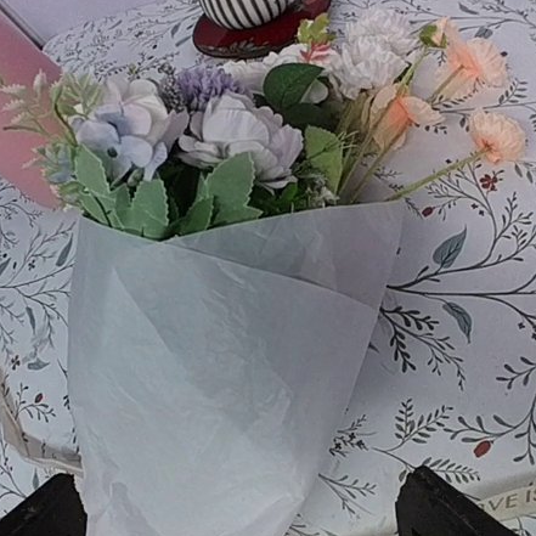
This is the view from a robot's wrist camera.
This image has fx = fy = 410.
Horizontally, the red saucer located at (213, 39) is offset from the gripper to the left.
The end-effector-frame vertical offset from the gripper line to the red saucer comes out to 16 centimeters up.
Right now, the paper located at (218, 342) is 10 centimeters from the gripper tips.
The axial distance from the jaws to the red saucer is 41 centimeters.
